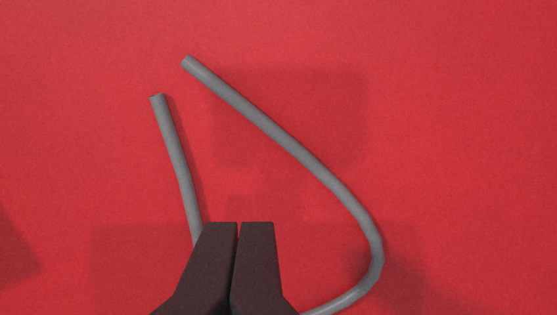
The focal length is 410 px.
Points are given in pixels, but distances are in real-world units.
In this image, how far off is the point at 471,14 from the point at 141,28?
117 mm

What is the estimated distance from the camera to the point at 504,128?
15.6 centimetres

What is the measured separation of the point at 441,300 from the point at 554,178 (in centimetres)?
6.9

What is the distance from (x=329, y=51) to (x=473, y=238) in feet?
0.326

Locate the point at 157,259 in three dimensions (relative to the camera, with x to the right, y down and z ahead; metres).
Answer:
(-0.051, 0.044, 0.174)

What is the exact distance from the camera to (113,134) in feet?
0.514

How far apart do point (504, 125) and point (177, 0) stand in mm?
129

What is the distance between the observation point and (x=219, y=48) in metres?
0.147

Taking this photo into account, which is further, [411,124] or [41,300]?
[41,300]

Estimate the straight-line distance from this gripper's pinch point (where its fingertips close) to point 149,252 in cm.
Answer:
7.7

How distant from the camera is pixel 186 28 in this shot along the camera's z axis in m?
0.145

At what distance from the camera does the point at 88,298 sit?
0.592ft

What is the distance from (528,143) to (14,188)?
20.4cm

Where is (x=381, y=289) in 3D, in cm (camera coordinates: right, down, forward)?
(4.5, 5.8, 17.9)

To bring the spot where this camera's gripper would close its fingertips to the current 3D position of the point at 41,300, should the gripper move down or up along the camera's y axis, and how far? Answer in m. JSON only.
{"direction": "down", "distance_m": 0.040}

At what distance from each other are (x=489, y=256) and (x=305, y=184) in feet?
0.283

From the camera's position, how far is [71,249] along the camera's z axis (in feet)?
0.566

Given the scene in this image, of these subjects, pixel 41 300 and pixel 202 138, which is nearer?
pixel 202 138

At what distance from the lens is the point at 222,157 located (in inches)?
6.29

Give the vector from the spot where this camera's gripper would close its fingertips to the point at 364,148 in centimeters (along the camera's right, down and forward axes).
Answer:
(4.4, -2.7, 4.6)

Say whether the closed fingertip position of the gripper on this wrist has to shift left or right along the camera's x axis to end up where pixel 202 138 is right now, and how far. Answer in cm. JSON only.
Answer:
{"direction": "left", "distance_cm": 1.9}

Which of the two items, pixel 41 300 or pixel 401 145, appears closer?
pixel 401 145

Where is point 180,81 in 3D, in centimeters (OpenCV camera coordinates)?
(-3.6, -2.8, 15.0)

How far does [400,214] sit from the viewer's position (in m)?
0.168

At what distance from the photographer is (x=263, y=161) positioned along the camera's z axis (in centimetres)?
16.0
